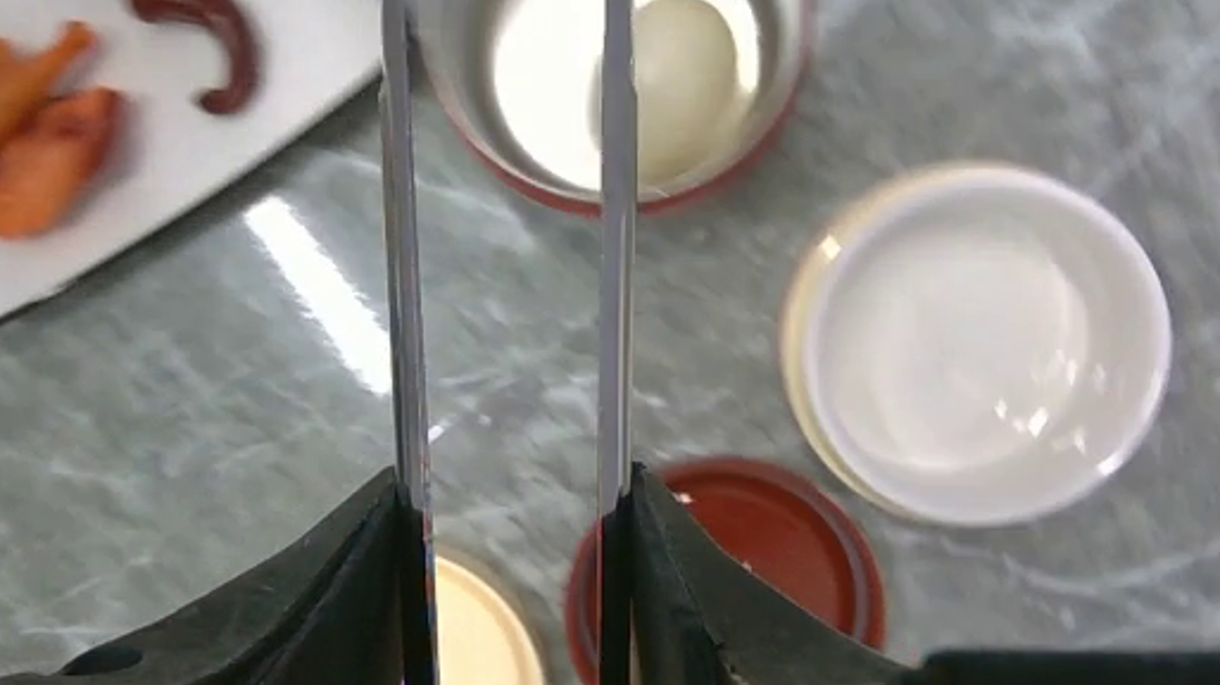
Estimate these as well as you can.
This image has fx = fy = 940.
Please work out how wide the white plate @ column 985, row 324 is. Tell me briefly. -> Around 10.8 cm across.
